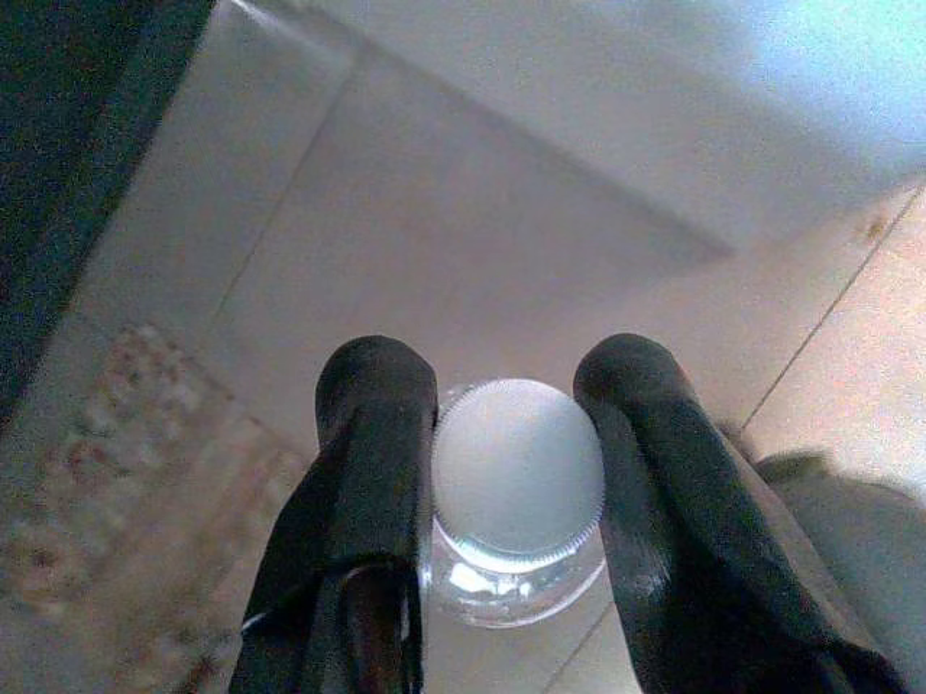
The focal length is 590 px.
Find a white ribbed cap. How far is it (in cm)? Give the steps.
Location: (515, 466)
Endpoints: (517, 379), (517, 566)
Apparent size = 566 - 379 = 187 px
True size: about 2.7 cm
Distance from the camera = focal length * true size / apparent size = 590 * 2.7 / 187 = 8.5 cm
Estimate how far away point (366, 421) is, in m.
0.078
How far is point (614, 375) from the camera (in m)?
0.088
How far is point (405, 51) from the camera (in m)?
0.657
